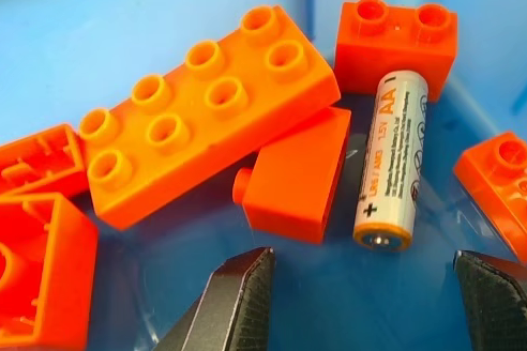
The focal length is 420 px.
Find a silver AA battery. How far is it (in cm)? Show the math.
Pixel: (389, 161)
Edges: (365, 154), (421, 162)
Apparent span = √((421 − 365)² + (162 − 154)²) = 57 px
Physical span ≈ 1.4 cm
Distance = focal length × physical span / apparent span = 420 × 1.4 / 57 = 10.3 cm
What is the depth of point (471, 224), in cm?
11.4
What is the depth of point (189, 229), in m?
0.11
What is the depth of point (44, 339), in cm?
8.4
